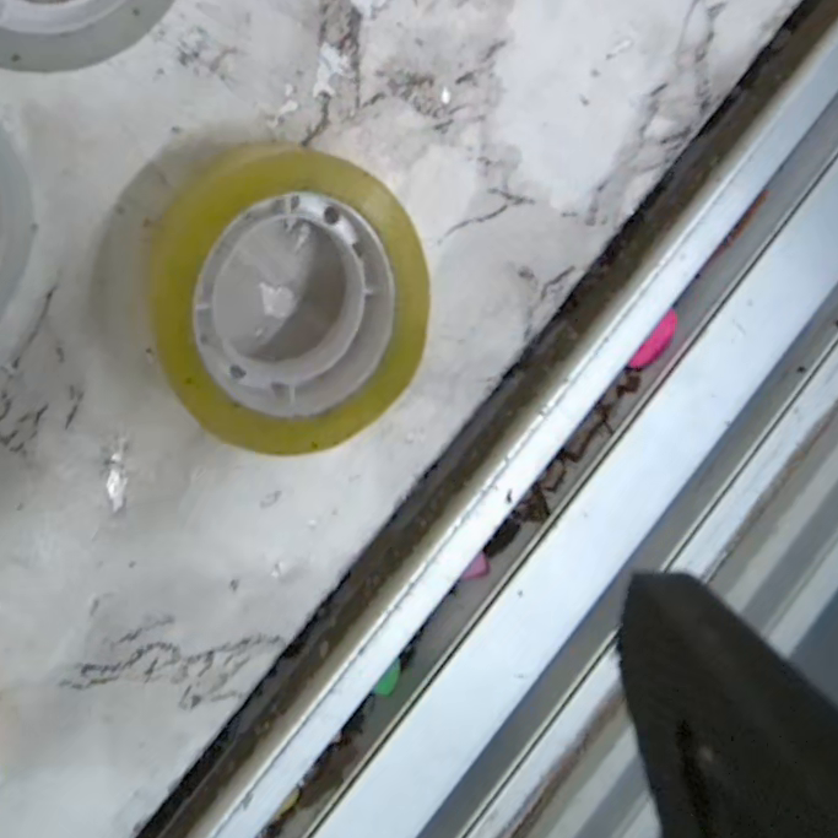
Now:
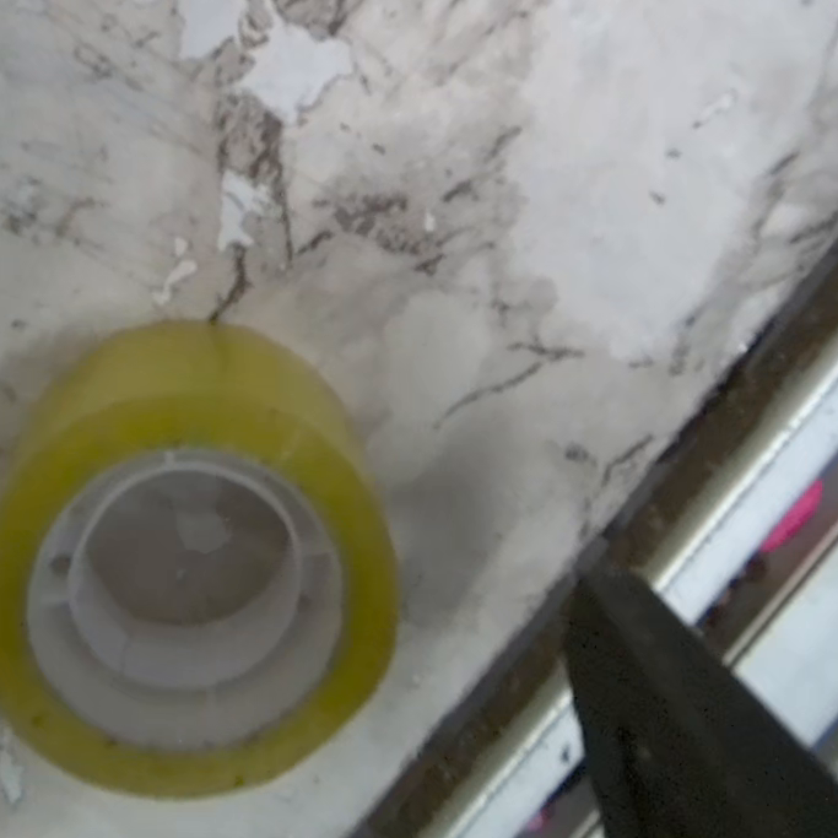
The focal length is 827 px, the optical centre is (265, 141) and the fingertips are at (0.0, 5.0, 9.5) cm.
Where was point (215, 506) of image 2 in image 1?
[289, 284]
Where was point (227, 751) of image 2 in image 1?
[308, 421]
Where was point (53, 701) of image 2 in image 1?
[201, 369]
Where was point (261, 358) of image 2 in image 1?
[344, 166]
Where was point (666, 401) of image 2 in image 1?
[583, 243]
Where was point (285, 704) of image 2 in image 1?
[345, 395]
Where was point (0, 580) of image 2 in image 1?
[179, 274]
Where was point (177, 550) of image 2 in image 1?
[259, 312]
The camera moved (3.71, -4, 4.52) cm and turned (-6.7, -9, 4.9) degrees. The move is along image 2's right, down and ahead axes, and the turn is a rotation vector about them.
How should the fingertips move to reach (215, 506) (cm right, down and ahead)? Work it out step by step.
Match in image 1: (289, 284)
Lens distortion: small
With the camera's turn undone = (289, 284) rotated by (6.7, 9, -4.9) degrees = (428, 179)
Disparity in y = 179 - 506 = -327 px
Pixels from centre = 179 - 141 = 38 px
Depth = (focal length * move down - pixels from centre * move ahead) / disparity = (827 * (-4) - 38 * 4.52) / (-327) = (-3308 - 171.76) / (-327) = -3479.76 / (-327) = 10.6 cm
Right of the camera: about -0.6 cm
Down from the camera: about 4.4 cm
From the fingertips = (right, down, depth) - fingertips = (-0.6, 4.4, 10.6) - (0.0, 5.0, 9.5) = (-0.6, -0.6, 1.1) cm
Would closing now pinch that exact spot? maybe
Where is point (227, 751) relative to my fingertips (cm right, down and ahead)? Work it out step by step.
Match in image 1: (308, 421)
Lens distortion: small
With the camera's turn undone = (308, 421) rotated by (6.7, 9, -4.9) degrees = (457, 312)
Disparity in y = 312 - 751 = -439 px
Pixels from centre = 312 - 141 = 171 px
Depth = (focal length * move down - pixels from centre * move ahead) / disparity = (827 * (-4) - 171 * 4.52) / (-439) = (-3308 - 772.92) / (-439) = -4080.92 / (-439) = 9.3 cm
Right of the camera: about -0.4 cm
Down from the camera: about 6.4 cm
From the fingertips = (right, down, depth) - fingertips = (-0.4, 6.4, 9.3) - (0.0, 5.0, 9.5) = (-0.4, 1.4, -0.2) cm
Would closing now pinch that exact spot? maybe
